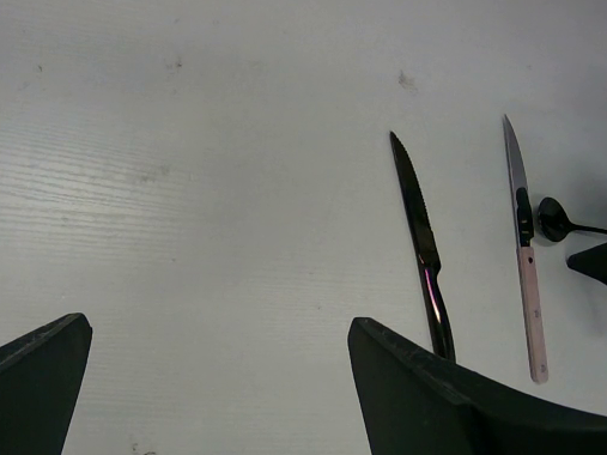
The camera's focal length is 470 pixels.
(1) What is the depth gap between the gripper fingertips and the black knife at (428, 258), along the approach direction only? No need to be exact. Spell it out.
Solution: Sixteen centimetres.
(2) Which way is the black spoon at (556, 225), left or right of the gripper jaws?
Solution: Right.
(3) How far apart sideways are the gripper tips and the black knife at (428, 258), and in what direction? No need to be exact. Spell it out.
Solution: Right sixteen centimetres.
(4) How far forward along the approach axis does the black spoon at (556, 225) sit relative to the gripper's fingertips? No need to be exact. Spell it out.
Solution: Twenty centimetres.
